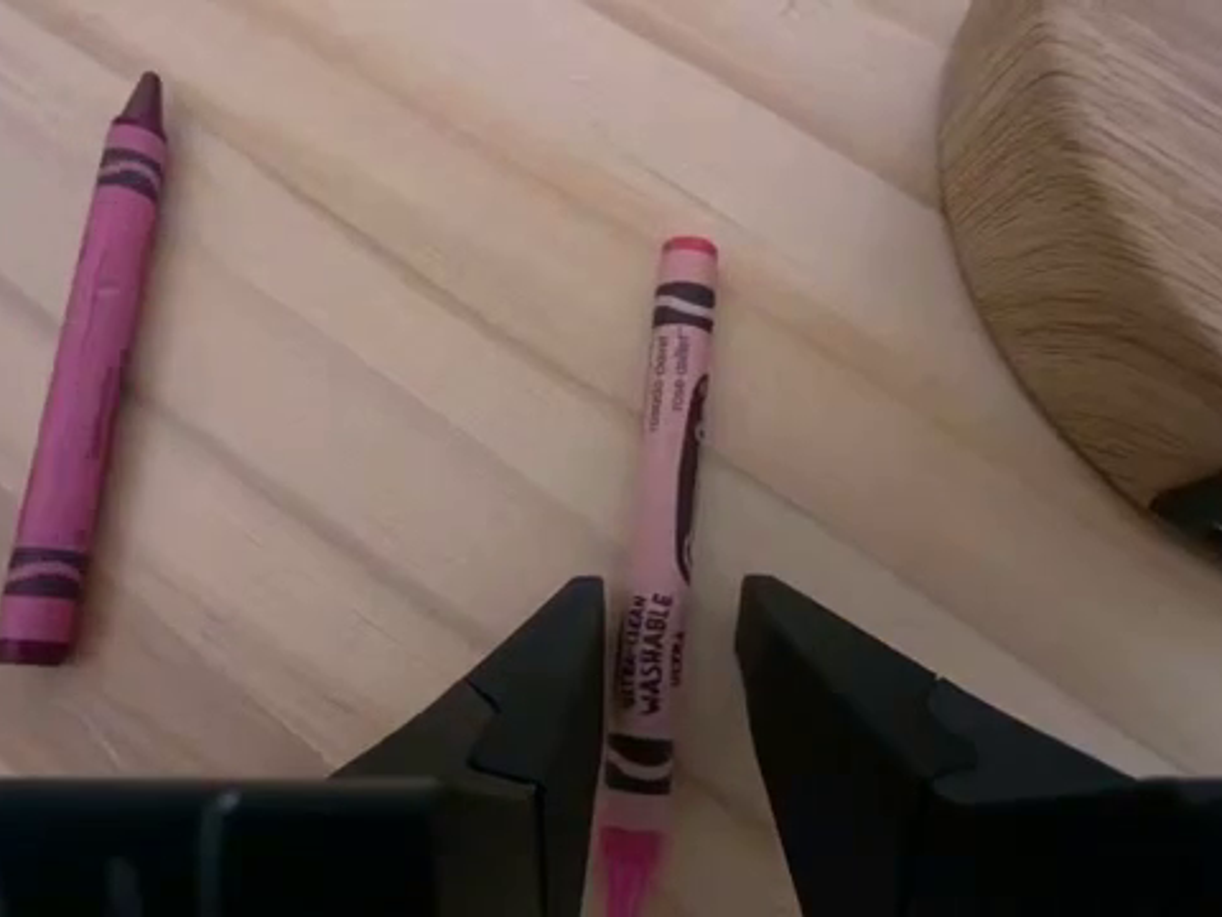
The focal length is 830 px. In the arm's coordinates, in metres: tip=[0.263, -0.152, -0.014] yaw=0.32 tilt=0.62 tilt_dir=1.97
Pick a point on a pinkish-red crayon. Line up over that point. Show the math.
Pinkish-red crayon: pixel (655, 485)
Where the gripper would land: (685, 604)
Gap right in the picture ≈ -0.004 m
Gap up in the picture ≈ 0.014 m
Picture right, in the arm's axes = (cos(yaw), sin(yaw)) = (cos(0.32), sin(0.32)) = (0.949, 0.315)
Picture up, in the arm's axes = (-sin(yaw), cos(yaw)) = (-0.315, 0.949)
Move = gap right · picture right + gap up · picture up = -0.004 · (0.949, 0.315) + 0.014 · (-0.315, 0.949) = (-0.008, 0.012) m
Target = tip + move = (0.263, -0.152) + (-0.008, 0.012) = (0.255, -0.140) m
Distance to move = √((-0.008)² + 0.012²) = 0.014 m
Lined up already (within 0.02 m)? 0.014 < 0.02, so yes
